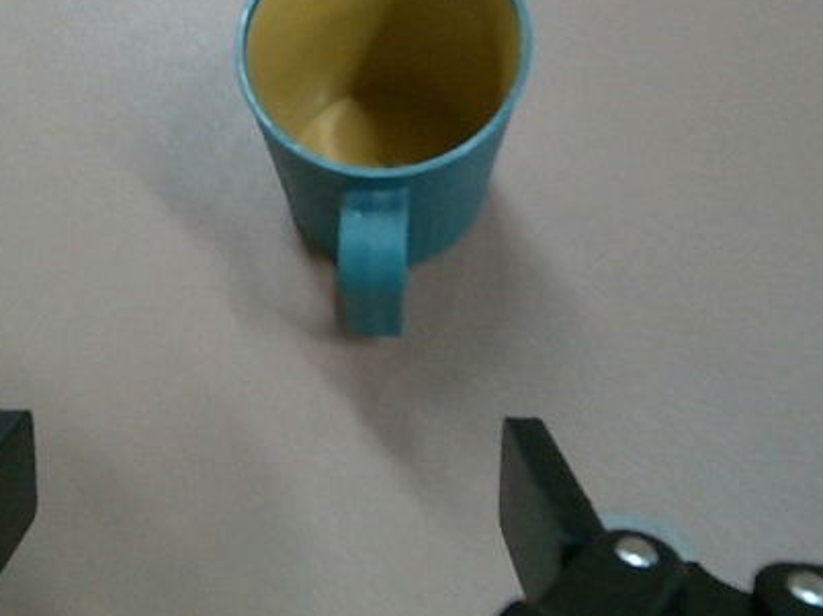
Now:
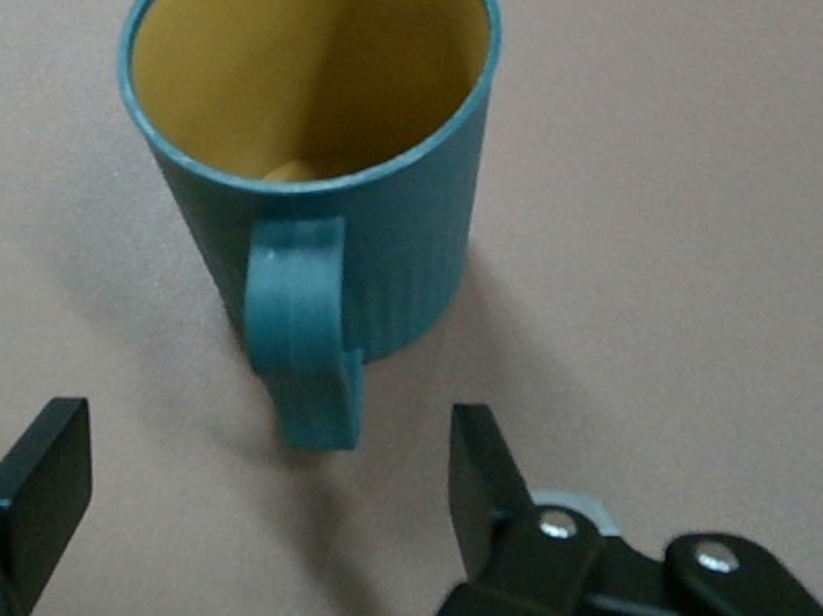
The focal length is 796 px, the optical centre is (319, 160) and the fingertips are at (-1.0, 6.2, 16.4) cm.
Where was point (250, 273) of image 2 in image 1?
[342, 228]
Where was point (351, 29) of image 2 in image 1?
[405, 6]
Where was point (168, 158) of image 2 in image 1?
[274, 138]
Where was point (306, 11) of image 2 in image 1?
out of view
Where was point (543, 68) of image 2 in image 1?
[560, 17]
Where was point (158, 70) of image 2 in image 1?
[259, 52]
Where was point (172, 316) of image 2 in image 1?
[252, 224]
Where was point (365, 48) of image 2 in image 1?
[415, 19]
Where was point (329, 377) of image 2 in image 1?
[394, 301]
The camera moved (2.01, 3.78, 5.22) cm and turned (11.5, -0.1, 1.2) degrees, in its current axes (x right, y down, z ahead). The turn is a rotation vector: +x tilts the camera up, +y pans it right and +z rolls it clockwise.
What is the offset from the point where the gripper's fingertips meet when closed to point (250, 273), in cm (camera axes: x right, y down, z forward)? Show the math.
In image 1: (342, 228)
Lens distortion: small
With the camera's turn undone = (342, 228) rotated by (-11.5, 0.1, -1.2) degrees = (348, 393)
Parallax in y = 393 - 273 = 120 px
Pixels from centre = 393 - 160 = 233 px
Depth = (focal length * move down - pixels from centre * move ahead) / parallax = (796 * 3.78 - 233 * 5.22) / 120 = (3008.88 - 1216.26) / 120 = 1792.62 / 120 = 14.9 cm
Right of the camera = (x - centre x) * depth / focal length = (250 - 319) * 14.9 / 796 = -1.3 cm
Down from the camera = (y - centre y) * depth / focal length = (273 - 160) * 14.9 / 796 = 2.1 cm
From the fingertips = (right, down, depth) - fingertips = (-1.3, 2.1, 14.9) - (-1.0, 6.2, 16.4) = (-0.3, -4.1, -1.5) cm
Is that point where the fingertips would close? no
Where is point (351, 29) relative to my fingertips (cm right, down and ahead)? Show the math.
In image 1: (405, 6)
Lens distortion: small
With the camera's turn undone = (405, 6) rotated by (-11.5, 0.1, -1.2) degrees = (403, 166)
Parallax in y = 166 - 29 = 137 px
Pixels from centre = 166 - 160 = 6 px
Depth = (focal length * move down - pixels from centre * move ahead) / parallax = (796 * 3.78 - 6 * 5.22) / 137 = (3008.88 - 31.32) / 137 = 2977.56 / 137 = 21.7 cm
Right of the camera = (x - centre x) * depth / focal length = (351 - 319) * 21.7 / 796 = 0.9 cm
Down from the camera = (y - centre y) * depth / focal length = (29 - 160) * 21.7 / 796 = -3.6 cm
From the fingertips = (right, down, depth) - fingertips = (0.9, -3.6, 21.7) - (-1.0, 6.2, 16.4) = (1.9, -9.8, 5.3) cm
Is that point where the fingertips would close? no
